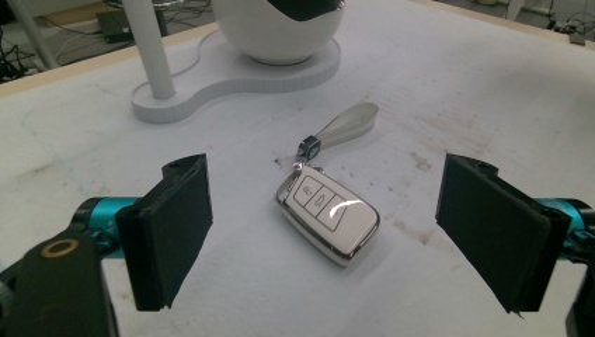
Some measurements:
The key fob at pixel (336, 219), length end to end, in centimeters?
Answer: 6.5
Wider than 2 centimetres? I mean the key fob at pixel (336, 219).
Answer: yes
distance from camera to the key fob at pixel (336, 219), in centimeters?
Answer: 18.4
